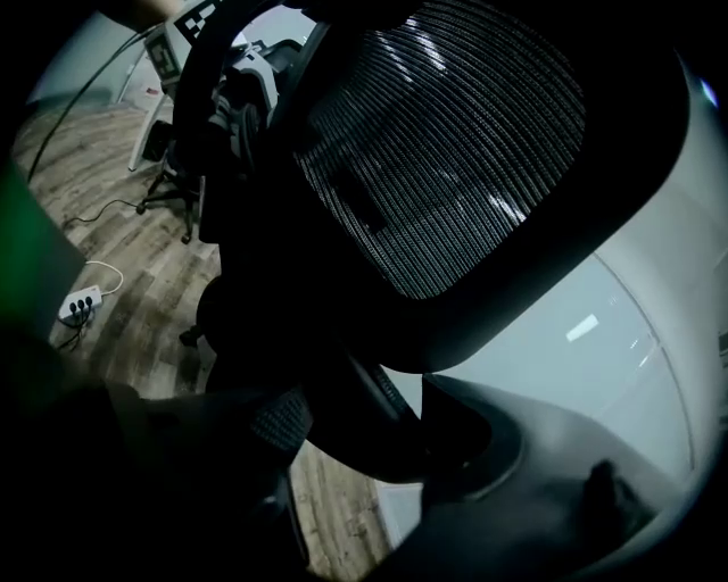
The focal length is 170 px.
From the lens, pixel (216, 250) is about 98.2 cm away.
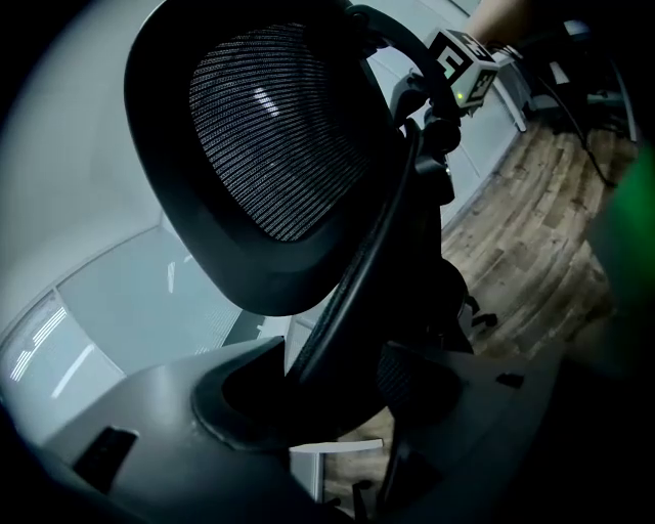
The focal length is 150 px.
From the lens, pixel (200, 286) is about 118.4 cm away.
